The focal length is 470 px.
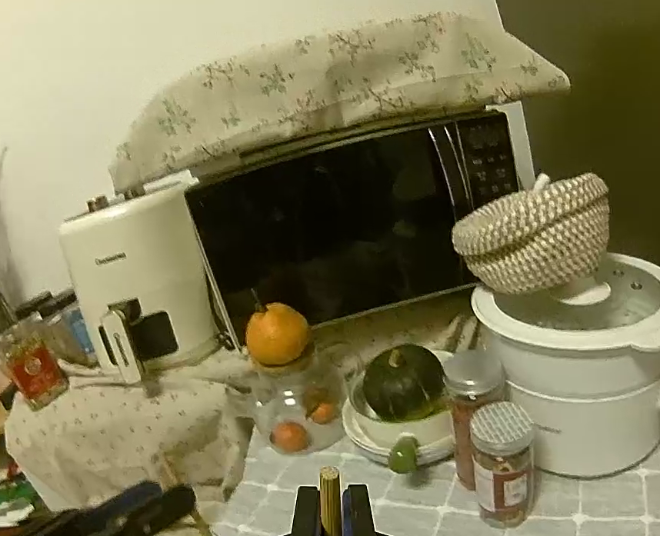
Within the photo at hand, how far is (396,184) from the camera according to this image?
2.011 feet

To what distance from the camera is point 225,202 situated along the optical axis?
1.976 feet

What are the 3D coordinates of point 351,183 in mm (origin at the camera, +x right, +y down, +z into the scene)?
(27, -111, 609)

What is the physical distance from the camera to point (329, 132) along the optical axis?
1.963 feet

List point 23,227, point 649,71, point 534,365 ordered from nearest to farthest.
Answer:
point 534,365
point 649,71
point 23,227

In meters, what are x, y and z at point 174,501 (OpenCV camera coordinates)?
(-0.080, 0.114, 0.207)

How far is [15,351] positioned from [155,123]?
489 millimetres

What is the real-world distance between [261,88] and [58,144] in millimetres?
562

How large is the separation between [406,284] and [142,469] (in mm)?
509

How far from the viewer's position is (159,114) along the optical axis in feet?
1.772

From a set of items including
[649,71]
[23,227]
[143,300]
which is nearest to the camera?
[649,71]

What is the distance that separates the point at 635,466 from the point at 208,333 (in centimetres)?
64.3

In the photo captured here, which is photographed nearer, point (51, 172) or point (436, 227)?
point (436, 227)

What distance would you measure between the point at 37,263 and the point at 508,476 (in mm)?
993

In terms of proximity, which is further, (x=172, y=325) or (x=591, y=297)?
(x=172, y=325)

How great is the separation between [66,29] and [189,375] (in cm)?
76.5

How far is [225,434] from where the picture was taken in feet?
2.251

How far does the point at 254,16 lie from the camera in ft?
2.733

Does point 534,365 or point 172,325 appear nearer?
point 534,365

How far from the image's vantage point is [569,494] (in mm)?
397

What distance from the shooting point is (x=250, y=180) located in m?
0.598

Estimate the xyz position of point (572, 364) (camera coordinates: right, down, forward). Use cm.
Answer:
(21.1, 7.5, 36.7)

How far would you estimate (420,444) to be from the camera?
475 mm
